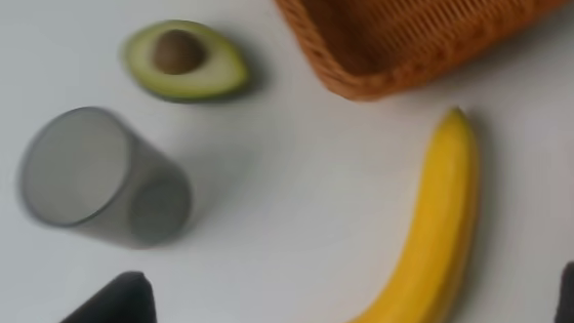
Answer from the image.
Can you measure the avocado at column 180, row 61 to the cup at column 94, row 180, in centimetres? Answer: 11.4 centimetres.
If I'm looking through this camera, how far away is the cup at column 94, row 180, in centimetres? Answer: 38.4 centimetres.
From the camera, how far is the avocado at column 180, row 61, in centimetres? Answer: 45.5 centimetres.
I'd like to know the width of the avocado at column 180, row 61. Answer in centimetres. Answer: 6.2 centimetres.
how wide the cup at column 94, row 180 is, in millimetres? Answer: 69 millimetres.
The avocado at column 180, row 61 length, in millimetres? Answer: 90 millimetres.
